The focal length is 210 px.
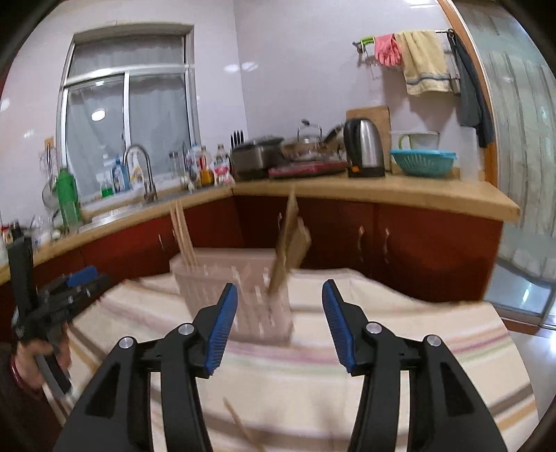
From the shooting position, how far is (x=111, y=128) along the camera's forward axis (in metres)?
1.019

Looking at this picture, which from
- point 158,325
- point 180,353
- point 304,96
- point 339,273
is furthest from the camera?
point 304,96

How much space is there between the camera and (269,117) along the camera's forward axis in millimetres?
1429

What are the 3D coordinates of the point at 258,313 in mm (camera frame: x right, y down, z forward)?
(-29, 112, 288)

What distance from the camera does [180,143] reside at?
1434mm

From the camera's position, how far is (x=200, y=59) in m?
1.203

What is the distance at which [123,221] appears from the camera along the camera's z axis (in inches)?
26.74

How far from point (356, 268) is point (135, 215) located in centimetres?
84.7

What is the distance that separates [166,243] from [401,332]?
888 mm

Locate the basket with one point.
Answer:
[240, 298]

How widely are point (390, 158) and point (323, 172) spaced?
0.366 m

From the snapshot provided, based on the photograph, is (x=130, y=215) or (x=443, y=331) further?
(x=130, y=215)

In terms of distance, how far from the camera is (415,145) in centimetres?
66.6

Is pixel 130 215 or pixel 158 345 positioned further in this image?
pixel 130 215

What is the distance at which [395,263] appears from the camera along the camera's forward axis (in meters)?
0.539

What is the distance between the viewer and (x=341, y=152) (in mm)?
1034

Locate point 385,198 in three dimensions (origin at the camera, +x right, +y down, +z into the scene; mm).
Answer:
(276, -94, 496)

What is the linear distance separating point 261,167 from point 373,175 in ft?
1.959
